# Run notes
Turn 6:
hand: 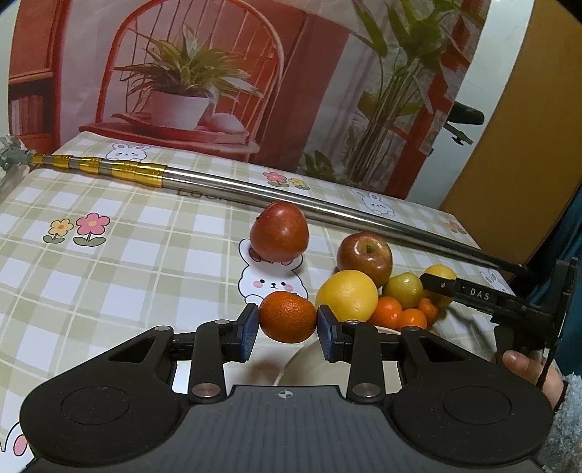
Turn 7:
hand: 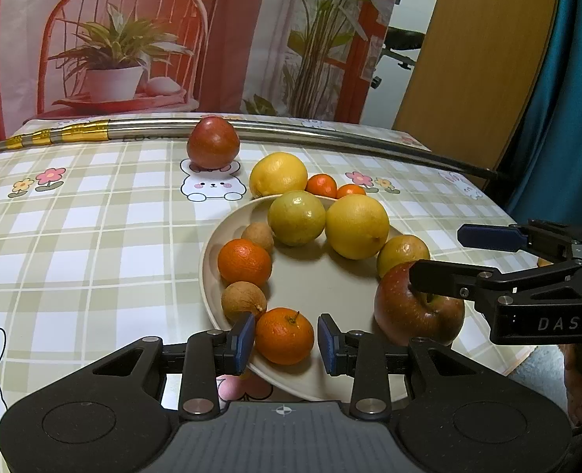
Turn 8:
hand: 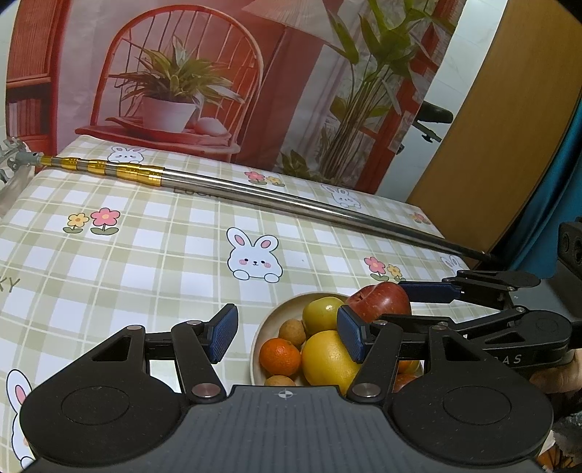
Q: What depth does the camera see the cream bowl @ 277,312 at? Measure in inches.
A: About 10.0 inches.
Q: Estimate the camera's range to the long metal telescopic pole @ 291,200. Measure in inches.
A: About 17.0 inches.
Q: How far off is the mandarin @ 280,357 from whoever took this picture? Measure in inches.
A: About 8.0 inches.
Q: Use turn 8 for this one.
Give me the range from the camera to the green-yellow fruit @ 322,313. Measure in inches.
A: About 9.7 inches.
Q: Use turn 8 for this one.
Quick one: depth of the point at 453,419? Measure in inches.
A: About 1.6 inches.
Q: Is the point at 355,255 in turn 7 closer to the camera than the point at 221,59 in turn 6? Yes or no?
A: Yes.
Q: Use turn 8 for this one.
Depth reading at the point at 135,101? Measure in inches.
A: About 20.0 inches.
